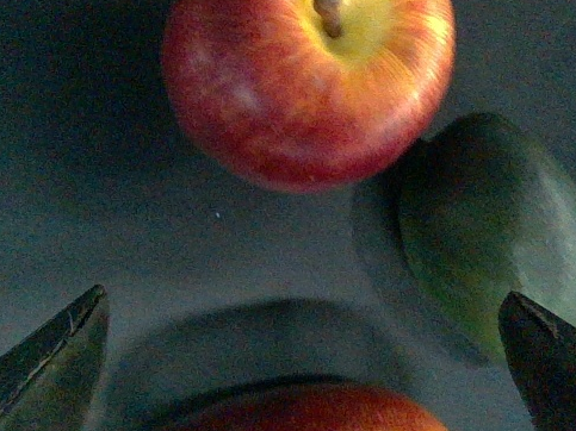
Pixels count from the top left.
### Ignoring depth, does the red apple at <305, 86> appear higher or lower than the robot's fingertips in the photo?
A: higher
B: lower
A

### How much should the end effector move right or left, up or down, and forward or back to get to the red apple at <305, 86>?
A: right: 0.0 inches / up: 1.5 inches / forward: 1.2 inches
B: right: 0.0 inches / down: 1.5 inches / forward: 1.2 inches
A

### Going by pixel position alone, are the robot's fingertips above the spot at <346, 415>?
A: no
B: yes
B

